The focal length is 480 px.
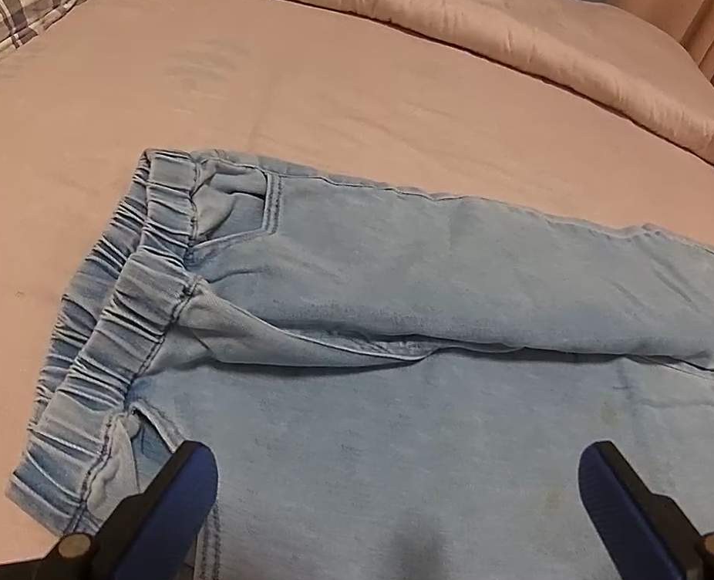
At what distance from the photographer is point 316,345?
8.64 inches

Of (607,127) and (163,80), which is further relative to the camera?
(607,127)

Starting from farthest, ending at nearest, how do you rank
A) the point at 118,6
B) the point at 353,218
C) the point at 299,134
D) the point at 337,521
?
the point at 118,6
the point at 299,134
the point at 353,218
the point at 337,521

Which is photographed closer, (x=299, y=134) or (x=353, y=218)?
(x=353, y=218)

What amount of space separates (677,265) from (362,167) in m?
0.296

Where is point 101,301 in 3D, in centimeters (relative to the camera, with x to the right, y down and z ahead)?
(-11.6, 0.3, 19.3)

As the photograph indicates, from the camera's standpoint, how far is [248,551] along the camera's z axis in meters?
0.166

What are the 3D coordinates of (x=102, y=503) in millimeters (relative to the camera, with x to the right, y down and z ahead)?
(-95, 75, 143)

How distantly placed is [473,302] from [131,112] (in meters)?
0.313

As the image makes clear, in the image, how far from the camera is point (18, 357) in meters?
0.193

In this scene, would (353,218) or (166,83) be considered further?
(166,83)

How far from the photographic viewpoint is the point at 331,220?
30.1cm

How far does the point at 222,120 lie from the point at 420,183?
0.171 meters

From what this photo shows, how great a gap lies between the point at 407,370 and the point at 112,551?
0.191 meters

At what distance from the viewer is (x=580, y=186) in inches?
17.52

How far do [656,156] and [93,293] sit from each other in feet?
2.370

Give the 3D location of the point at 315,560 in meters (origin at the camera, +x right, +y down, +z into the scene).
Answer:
(-0.019, 0.108, 0.170)

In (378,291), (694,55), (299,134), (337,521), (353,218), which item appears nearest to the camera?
(337,521)

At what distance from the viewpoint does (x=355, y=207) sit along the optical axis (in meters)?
0.316

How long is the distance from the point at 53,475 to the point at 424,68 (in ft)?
1.861

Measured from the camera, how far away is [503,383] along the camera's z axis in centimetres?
25.3

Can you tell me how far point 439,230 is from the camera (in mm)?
320

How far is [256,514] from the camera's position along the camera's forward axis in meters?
0.177
